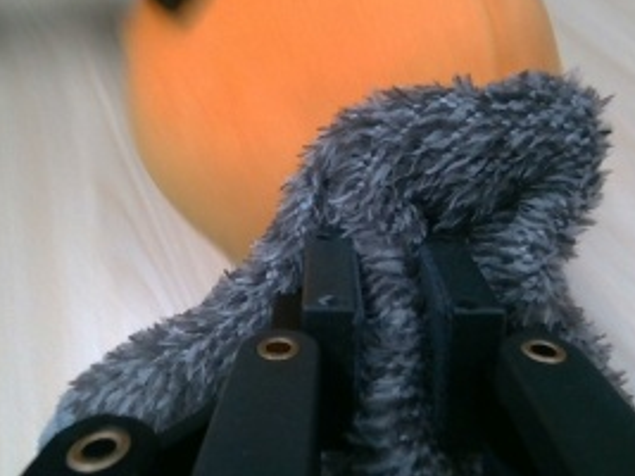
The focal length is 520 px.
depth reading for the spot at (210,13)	11.5 cm
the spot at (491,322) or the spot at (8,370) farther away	the spot at (8,370)
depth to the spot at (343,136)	8.8 cm
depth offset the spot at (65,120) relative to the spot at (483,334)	17.3 cm
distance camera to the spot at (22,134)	24.0 cm
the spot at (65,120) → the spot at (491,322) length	23.3 cm
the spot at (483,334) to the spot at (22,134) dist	24.1 cm
